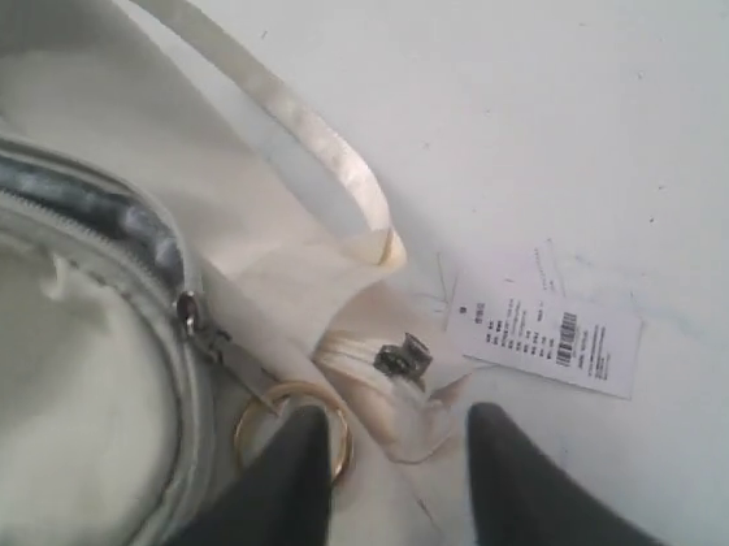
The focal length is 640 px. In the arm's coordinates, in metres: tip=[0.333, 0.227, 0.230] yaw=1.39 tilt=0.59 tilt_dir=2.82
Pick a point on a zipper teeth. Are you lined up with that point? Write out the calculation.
Zipper teeth: pixel (8, 200)
Spot straight below the gripper: (338, 444)
Gap right in the image ≈ -0.091 m
Gap up in the image ≈ 0.060 m
Image right, in the arm's axes = (cos(yaw), sin(yaw)) = (cos(1.39), sin(1.39)) = (0.180, 0.984)
Image up, in the arm's axes = (-sin(yaw), cos(yaw)) = (-0.984, 0.180)
Move = gap right × image right + gap up × image up = -0.091 × (0.180, 0.984) + 0.060 × (-0.984, 0.180) = (-0.075, -0.079) m
Goal = tip + move = (0.333, 0.227) + (-0.075, -0.079) = (0.258, 0.148) m
Length of the move = √((-0.075)² + (-0.079)²) = 0.109 m
Lined up (within 0.02 m)? 0.109 ≥ 0.02, so no
